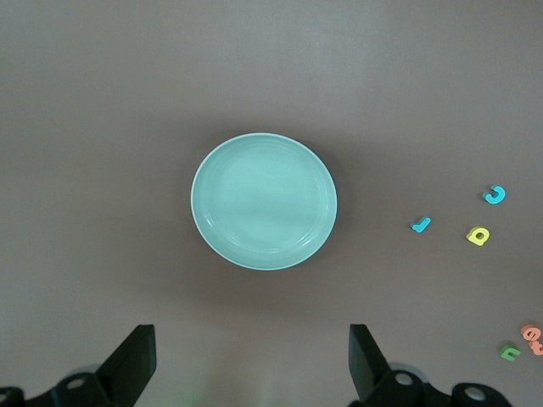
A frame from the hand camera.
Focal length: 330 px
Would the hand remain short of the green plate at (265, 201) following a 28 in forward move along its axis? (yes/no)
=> no
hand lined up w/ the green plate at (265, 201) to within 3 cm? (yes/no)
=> no
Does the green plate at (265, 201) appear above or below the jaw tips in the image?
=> above
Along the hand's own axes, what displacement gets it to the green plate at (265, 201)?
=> 0.1 in to the left, 1.7 in up and 11.8 in forward
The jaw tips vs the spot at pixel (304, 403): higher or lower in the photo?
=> higher
